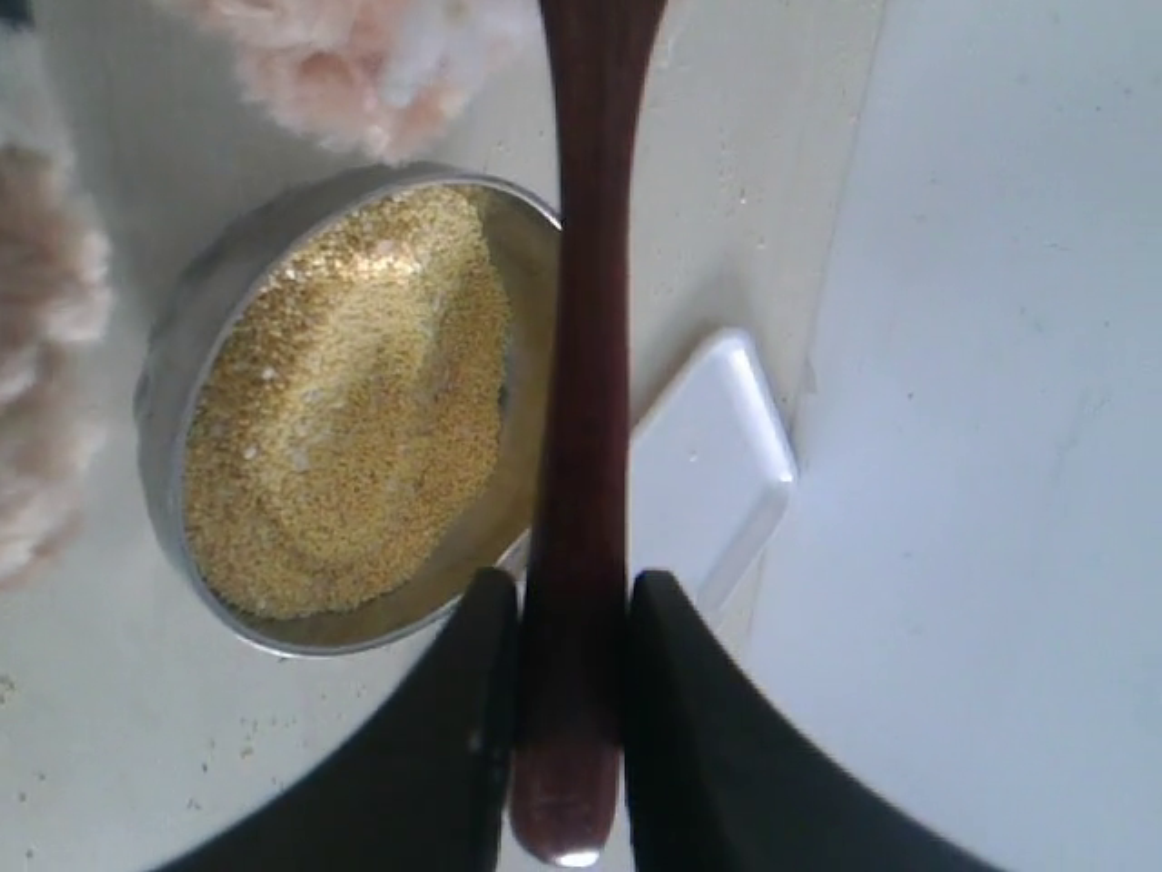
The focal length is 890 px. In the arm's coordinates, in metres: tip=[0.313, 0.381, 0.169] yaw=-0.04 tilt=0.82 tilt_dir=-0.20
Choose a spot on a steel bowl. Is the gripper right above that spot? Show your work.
Steel bowl: pixel (224, 280)
Spot straight below the gripper: (179, 373)
Offset right in the picture ≈ 0.016 m
Offset up in the picture ≈ 0.014 m
Picture right, in the arm's axes = (cos(yaw), sin(yaw)) = (cos(-0.04), sin(-0.04)) = (0.999, -0.040)
Picture up, in the arm's axes = (-sin(yaw), cos(yaw)) = (0.040, 0.999)
Move = offset right × picture right + offset up × picture up = 0.016 × (0.999, -0.040) + 0.014 × (0.040, 0.999) = (0.017, 0.013) m
Goal = tip + move = (0.313, 0.381) + (0.017, 0.013) = (0.330, 0.394) m
Length of the move = √(0.017² + 0.013²) = 0.021 m
Lined up (within 0.02 m)? 0.021 ≥ 0.02, so no
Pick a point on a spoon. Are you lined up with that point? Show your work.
Spoon: pixel (567, 762)
Spot straight below the gripper: (179, 373)
Offset right in the picture ≈ -0.015 m, ignoring height (the point only appears right of the landing spot because of the viewpoint)
Offset up in the picture ≈ -0.002 m
Picture right, in the arm's axes = (cos(yaw), sin(yaw)) = (cos(-0.04), sin(-0.04)) = (0.999, -0.040)
Picture up, in the arm's axes = (-sin(yaw), cos(yaw)) = (0.040, 0.999)
Move = offset right × picture right + offset up × picture up = -0.015 × (0.999, -0.040) + (-0.002) × (0.040, 0.999) = (-0.015, -0.001) m
Goal = tip + move = (0.313, 0.381) + (-0.015, -0.001) = (0.298, 0.380) m
Length of the move = √((-0.015)² + (-0.001)²) = 0.015 m
Lined up (within 0.02 m)? 0.015 < 0.02, so yes
